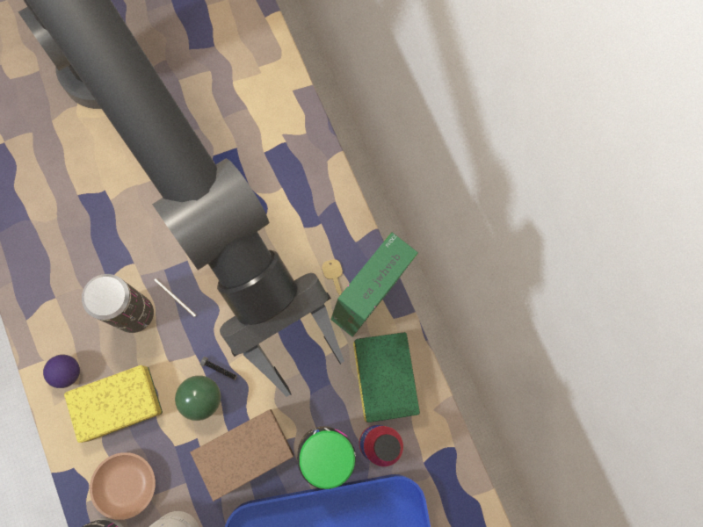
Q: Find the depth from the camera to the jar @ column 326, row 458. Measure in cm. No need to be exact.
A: The depth is 71 centimetres.
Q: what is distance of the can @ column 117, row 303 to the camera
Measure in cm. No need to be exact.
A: The depth is 72 centimetres.
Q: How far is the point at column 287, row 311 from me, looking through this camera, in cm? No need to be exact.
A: Estimated at 68 centimetres.
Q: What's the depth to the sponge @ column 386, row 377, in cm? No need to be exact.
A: It's roughly 83 centimetres from the lens.
